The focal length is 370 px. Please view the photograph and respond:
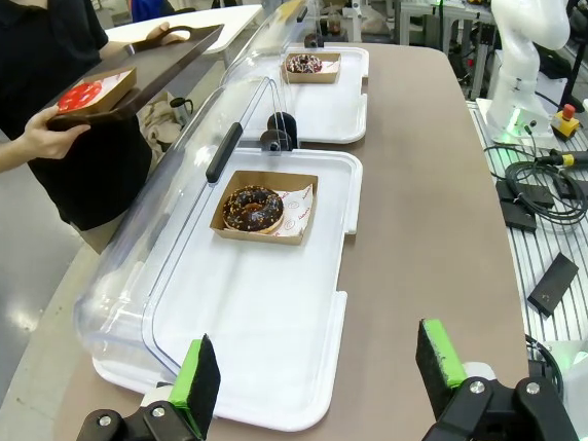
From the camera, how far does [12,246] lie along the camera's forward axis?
5.878ft

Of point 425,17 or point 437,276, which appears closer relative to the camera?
point 437,276

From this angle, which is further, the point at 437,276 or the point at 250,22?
the point at 250,22

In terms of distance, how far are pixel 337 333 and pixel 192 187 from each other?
0.755 feet

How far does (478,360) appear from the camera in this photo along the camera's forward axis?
0.401 meters

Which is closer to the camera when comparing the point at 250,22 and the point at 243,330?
the point at 243,330

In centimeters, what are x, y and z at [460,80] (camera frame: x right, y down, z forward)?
(119.4, -100.4, 237.1)

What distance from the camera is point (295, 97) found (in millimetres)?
822

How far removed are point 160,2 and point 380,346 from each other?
3.598 metres

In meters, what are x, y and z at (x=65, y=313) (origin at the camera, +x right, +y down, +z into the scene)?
(-1.056, 0.425, 1.464)

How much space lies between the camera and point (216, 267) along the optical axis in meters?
0.521

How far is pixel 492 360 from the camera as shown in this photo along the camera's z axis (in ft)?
1.304

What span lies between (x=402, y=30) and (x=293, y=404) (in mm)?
2343

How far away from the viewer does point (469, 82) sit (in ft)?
7.820

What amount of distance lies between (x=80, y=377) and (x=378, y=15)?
264.5 centimetres

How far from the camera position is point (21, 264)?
1.691 m

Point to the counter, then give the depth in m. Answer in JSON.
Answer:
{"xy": [437, 184], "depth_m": 0.609}

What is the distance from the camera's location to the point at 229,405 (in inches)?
14.61
